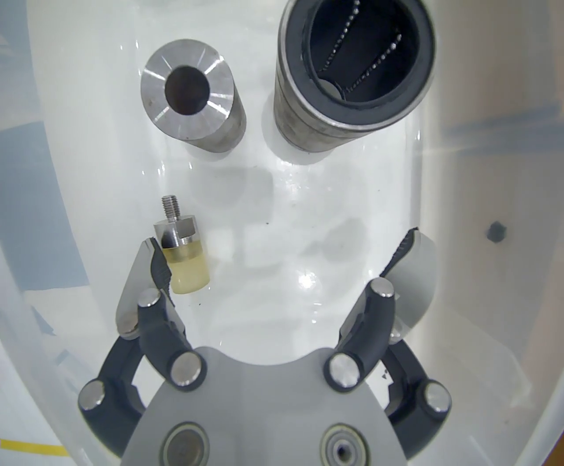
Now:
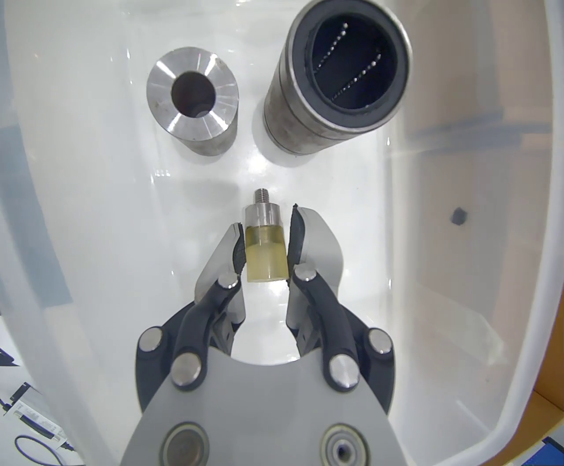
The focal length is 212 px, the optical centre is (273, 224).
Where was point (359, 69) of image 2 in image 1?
[378, 53]
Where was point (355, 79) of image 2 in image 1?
[374, 66]
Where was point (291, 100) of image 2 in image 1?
[287, 94]
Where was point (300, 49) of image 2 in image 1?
[296, 33]
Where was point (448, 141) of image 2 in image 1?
[489, 140]
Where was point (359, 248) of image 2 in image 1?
[376, 257]
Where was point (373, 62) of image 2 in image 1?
[393, 45]
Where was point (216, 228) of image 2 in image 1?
[222, 227]
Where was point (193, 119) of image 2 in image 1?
[185, 117]
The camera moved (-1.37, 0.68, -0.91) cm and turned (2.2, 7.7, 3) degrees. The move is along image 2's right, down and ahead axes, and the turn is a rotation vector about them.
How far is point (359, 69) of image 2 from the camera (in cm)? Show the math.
In image 1: (378, 53)
Lens distortion: too large to triangulate
Depth: about 9.4 cm
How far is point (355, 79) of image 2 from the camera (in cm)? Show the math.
In image 1: (374, 66)
Lens distortion: too large to triangulate
Depth: about 10.0 cm
